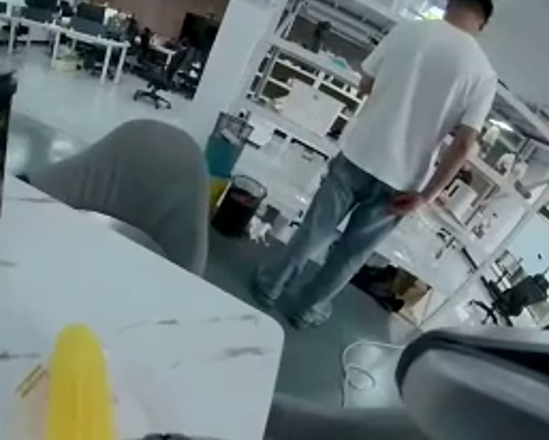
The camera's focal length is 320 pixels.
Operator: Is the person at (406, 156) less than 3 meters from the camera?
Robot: yes
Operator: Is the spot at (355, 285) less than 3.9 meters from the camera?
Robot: yes
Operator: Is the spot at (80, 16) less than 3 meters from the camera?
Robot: no
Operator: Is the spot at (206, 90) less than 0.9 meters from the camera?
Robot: no
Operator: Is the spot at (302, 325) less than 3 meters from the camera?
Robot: yes
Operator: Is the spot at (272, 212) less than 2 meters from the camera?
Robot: no
